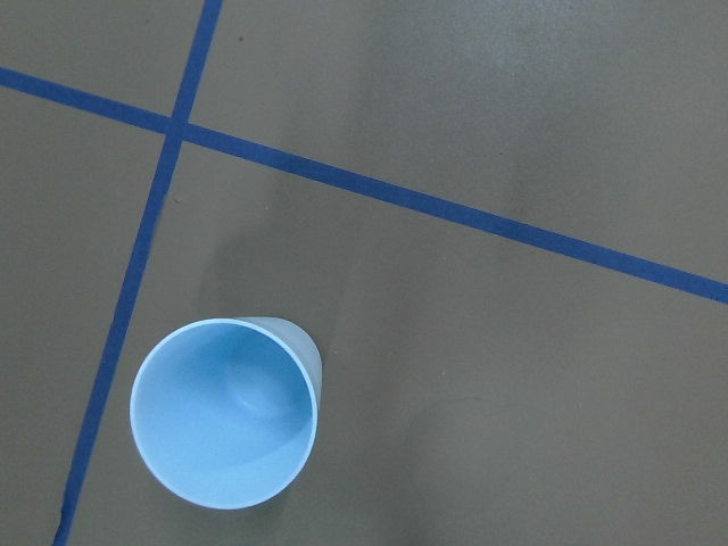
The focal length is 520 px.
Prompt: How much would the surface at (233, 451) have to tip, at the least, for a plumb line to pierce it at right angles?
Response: 83°

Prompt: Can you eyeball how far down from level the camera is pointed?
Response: 86°

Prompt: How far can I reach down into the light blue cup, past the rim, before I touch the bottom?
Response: 7.8 cm

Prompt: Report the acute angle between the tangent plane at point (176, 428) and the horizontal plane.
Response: 81°

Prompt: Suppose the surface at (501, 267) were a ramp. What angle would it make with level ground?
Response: 0°

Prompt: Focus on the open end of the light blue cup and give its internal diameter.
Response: 7.2 cm

